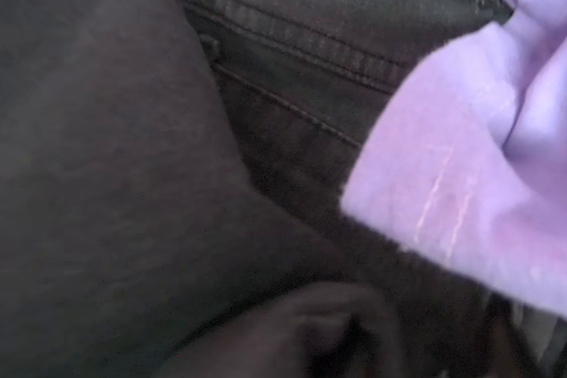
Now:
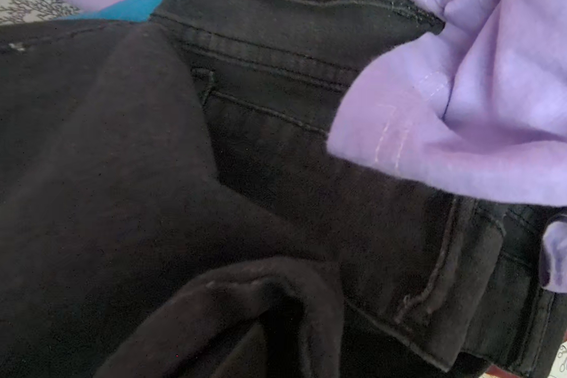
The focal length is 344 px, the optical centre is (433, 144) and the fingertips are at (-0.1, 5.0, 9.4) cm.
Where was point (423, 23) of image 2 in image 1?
[485, 8]
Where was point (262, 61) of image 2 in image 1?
[274, 35]
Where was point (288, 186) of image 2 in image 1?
[295, 198]
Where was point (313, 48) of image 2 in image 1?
[338, 26]
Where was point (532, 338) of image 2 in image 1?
out of view
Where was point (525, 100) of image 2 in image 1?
out of view
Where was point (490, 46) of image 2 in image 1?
out of view
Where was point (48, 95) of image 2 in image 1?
[11, 52]
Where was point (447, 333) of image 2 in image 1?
out of view
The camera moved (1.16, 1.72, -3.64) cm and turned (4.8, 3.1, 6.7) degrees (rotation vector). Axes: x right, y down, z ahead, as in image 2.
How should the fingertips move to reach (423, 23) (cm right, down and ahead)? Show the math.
Match in image 1: (485, 8)
Lens distortion: small
With the camera's turn undone = (485, 8) rotated by (-4.8, -3.1, -6.7) degrees = (451, 37)
Shift in x = 451 − 423 = 28 px
Pixels from centre = 451 − 433 = 18 px
Depth = (focal length × move right − pixels from centre × move ahead) ÷ shift = (344 × 1.16 − 18 × (-3.64)) ÷ 28 = (399.04 − (-65.52)) ÷ 28 = 464.56 ÷ 28 = 16.6 cm
Right of the camera ≈ -0.5 cm
Down from the camera ≈ -5.5 cm
Offset = (right, down, depth) − fingertips = (-0.5, -5.5, 16.6) − (-0.1, 5.0, 9.4) = (-0.4, -10.5, 7.2) cm
Would closing now pinch that exact spot? no
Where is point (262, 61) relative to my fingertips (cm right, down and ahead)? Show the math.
Match in image 1: (274, 35)
Lens distortion: small
With the camera's turn undone = (274, 35) rotated by (-4.8, -3.1, -6.7) degrees = (244, 84)
Shift in y = 84 − 61 = 23 px
Pixels from centre = 84 − 144 = -60 px
Depth = (focal length × move down − pixels from centre × move ahead) ÷ shift = (344 × 1.72 − (-60) × (-3.64)) ÷ 23 = (591.68 − 218.4) ÷ 23 = 373.28 ÷ 23 = 16.2 cm
Right of the camera ≈ -8.1 cm
Down from the camera ≈ -3.7 cm
Offset = (right, down, depth) − fingertips = (-8.1, -3.7, 16.2) − (-0.1, 5.0, 9.4) = (-8.0, -8.7, 6.8) cm
Would closing now pinch that exact spot? no
